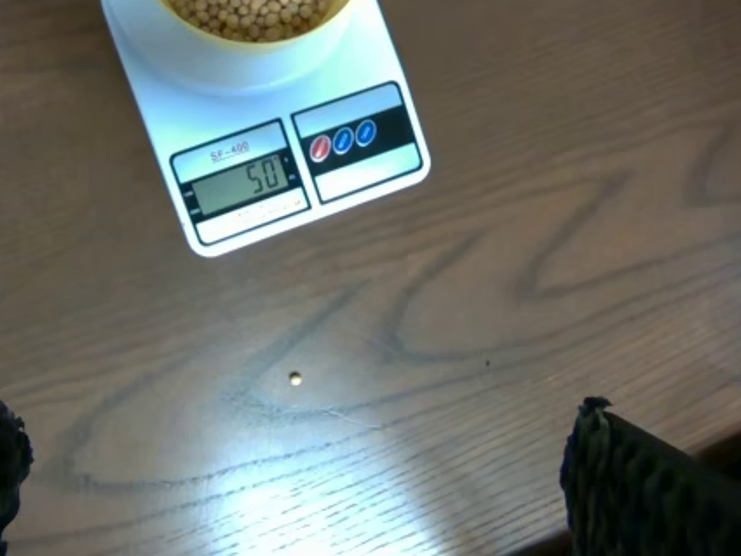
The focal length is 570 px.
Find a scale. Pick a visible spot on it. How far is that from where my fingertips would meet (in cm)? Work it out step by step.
Where the fingertips would meet: pixel (295, 444), depth ~ 9.5 cm
Scale: pixel (286, 136), depth ~ 32.9 cm
Forward = object depth - fingertip depth = 32.9 - 9.5 = 23.4 cm
Right of the fingertips ~ -0.8 cm
Down from the fingertips ~ -9.6 cm
Total distance = sqrt(forward**2 + right**2 + down**2) = sqrt(23.4**2 + (-0.8)**2 + (-9.6)**2) = 25.3 cm
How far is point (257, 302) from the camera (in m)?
0.34
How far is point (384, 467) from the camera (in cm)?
34.9
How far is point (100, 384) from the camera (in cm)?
33.0
